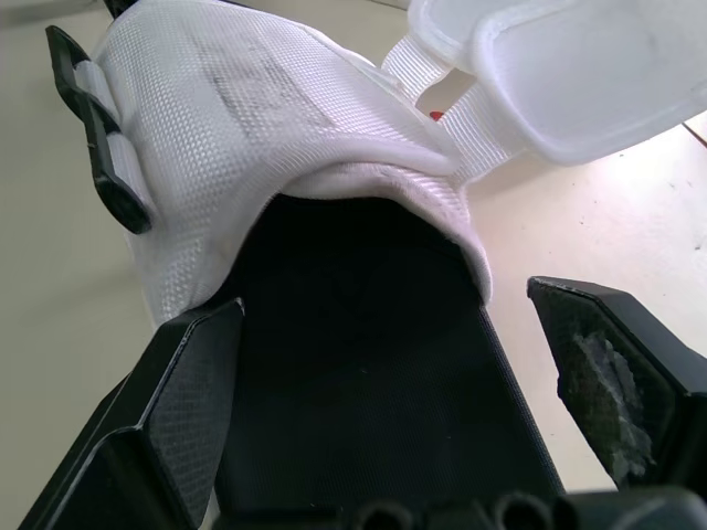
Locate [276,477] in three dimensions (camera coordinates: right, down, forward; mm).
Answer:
(-17, 43, 88)

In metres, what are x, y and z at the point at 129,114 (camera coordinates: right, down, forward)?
(-0.052, -0.036, 0.097)

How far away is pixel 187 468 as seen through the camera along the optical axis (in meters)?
0.068

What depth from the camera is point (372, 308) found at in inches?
4.23

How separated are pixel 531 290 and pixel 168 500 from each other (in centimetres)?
8.6

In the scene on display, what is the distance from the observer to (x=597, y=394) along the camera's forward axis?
73mm

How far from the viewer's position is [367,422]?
97 mm

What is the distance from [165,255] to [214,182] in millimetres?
20

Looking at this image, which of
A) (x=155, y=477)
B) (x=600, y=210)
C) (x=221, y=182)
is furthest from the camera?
(x=600, y=210)

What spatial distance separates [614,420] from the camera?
6.9cm

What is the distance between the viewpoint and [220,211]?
0.268 feet

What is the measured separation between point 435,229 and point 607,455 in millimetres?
63

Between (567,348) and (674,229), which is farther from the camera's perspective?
(674,229)

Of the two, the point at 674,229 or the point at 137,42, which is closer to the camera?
the point at 137,42

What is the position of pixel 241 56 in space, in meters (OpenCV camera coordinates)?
(-0.028, -0.051, 0.101)

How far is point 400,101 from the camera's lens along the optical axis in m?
0.119

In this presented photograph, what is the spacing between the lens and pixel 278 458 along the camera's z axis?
0.090m

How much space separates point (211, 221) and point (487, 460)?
7.8cm

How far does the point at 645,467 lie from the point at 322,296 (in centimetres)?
7.1

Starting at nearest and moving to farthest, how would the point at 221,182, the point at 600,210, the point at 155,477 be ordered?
1. the point at 155,477
2. the point at 221,182
3. the point at 600,210

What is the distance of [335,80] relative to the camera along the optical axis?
0.108m

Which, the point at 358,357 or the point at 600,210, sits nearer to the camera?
the point at 358,357

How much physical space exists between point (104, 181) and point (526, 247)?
141 millimetres
